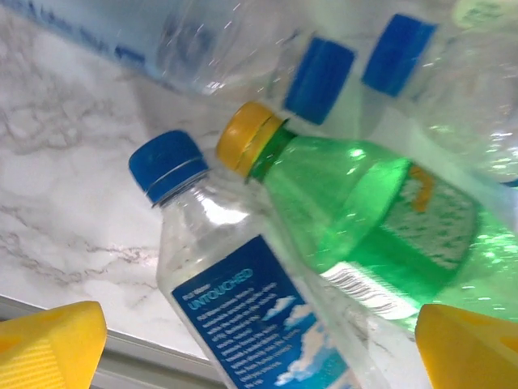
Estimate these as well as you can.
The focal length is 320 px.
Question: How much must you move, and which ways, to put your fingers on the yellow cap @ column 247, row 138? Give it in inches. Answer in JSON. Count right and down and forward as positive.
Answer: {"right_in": -0.2, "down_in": -1.6, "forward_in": 1.9}

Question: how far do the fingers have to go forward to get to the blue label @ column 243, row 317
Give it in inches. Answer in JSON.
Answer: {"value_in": 0.6}

